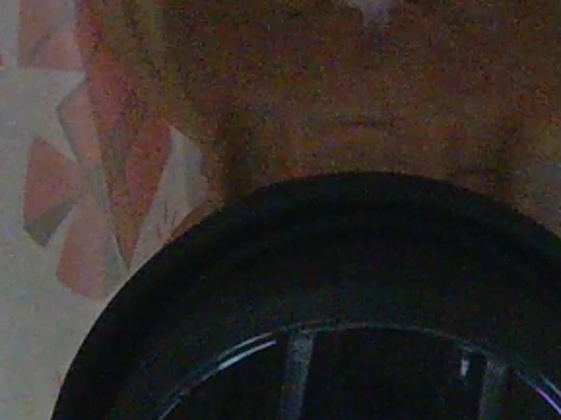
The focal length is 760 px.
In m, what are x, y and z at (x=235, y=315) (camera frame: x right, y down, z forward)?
(-0.004, 0.011, 0.080)

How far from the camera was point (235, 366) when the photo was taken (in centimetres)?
8.0

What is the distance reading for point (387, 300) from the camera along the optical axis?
7.9 centimetres

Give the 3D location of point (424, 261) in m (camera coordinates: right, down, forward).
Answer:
(0.016, 0.006, 0.084)

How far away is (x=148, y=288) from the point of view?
0.094 m

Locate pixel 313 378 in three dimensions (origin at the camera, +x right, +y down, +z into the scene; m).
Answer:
(0.004, 0.018, 0.081)

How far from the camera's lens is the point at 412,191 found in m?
0.091

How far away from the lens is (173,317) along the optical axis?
92 mm

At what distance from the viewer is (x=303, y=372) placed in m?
0.080

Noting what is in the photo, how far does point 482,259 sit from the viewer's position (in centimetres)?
8.8

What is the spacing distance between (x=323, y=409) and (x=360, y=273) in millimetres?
15

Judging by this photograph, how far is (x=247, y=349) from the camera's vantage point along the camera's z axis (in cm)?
7.9

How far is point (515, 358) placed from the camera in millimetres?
77

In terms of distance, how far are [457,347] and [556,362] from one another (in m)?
0.011
